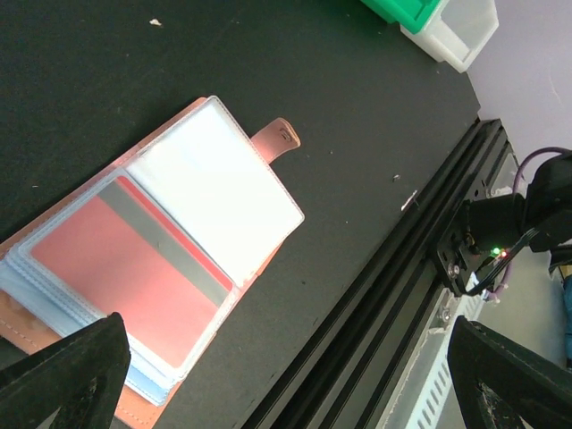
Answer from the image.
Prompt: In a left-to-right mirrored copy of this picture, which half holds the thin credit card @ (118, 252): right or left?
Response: Right

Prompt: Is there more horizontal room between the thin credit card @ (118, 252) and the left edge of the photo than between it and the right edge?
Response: No

